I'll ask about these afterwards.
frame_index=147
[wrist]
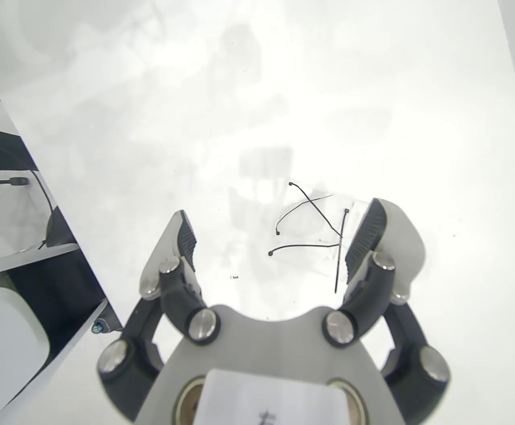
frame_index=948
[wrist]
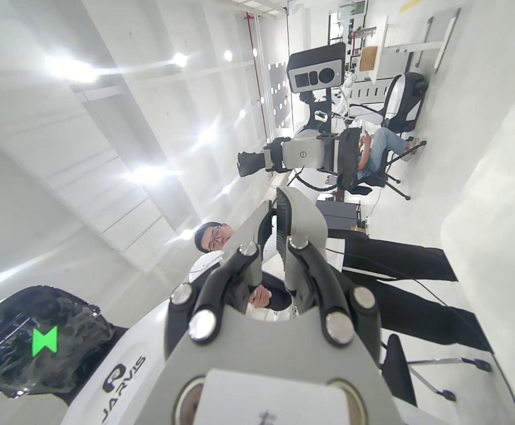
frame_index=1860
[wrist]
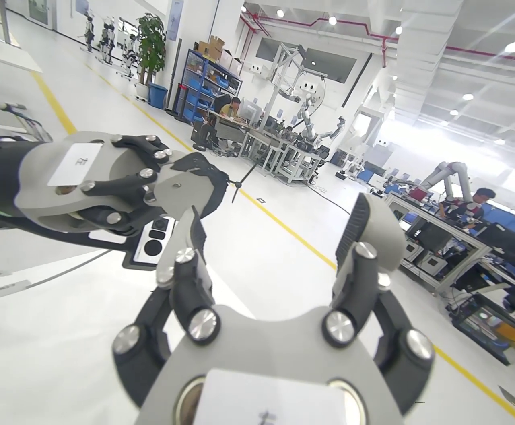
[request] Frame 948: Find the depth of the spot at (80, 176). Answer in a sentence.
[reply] Its depth is about 92.4 in.
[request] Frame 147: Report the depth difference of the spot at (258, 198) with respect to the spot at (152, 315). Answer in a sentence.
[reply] The gap is 6.4 in.
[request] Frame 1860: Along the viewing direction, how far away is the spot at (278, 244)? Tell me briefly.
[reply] Estimated at 77.9 in.
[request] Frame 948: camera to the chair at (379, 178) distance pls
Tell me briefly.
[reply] About 94.6 in.
